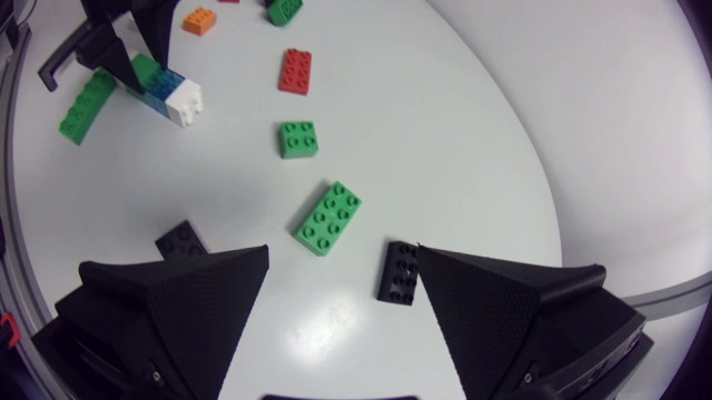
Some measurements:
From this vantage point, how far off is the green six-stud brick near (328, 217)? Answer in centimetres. The estimated depth of the green six-stud brick near (328, 217) from the camera is 21.8 centimetres.
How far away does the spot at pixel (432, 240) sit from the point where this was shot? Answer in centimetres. The distance between the lens and the spot at pixel (432, 240) is 28.4 centimetres.
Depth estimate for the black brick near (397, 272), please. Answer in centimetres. The camera sees the black brick near (397, 272) at a depth of 23.2 centimetres.
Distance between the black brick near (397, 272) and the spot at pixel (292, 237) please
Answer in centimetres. In the real scene, the black brick near (397, 272) and the spot at pixel (292, 237) are separated by 10.6 centimetres, point to point.
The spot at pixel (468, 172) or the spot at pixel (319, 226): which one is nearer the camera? For the spot at pixel (468, 172) versus the spot at pixel (319, 226), closer to the camera is the spot at pixel (319, 226).
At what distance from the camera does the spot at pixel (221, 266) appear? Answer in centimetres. The spot at pixel (221, 266) is at a depth of 7.3 centimetres.
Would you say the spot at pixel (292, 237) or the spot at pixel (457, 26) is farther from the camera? In this photo, of the spot at pixel (292, 237) and the spot at pixel (457, 26), the more distant one is the spot at pixel (457, 26).
